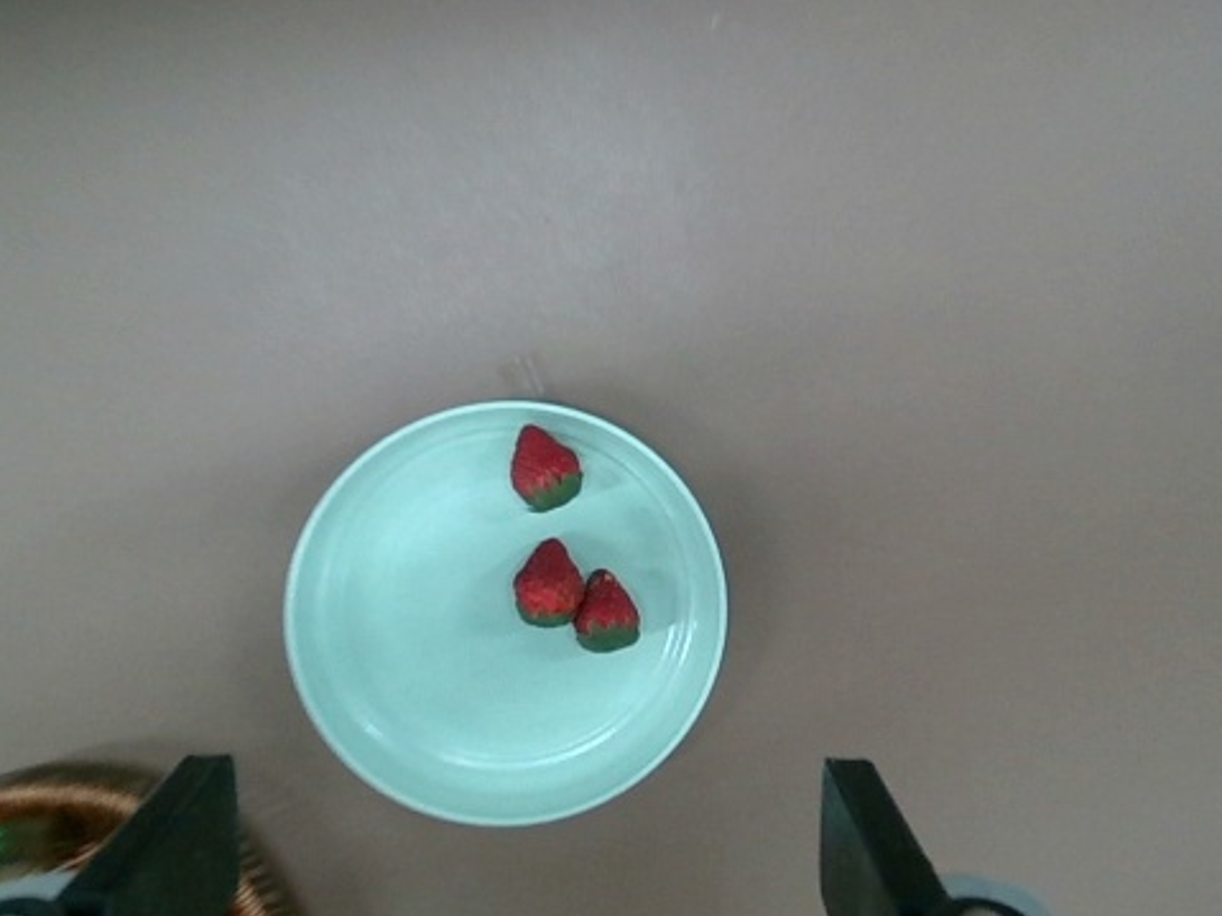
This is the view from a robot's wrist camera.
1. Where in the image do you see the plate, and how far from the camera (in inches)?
<406, 651>, 18.3 in
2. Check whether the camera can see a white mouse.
No.
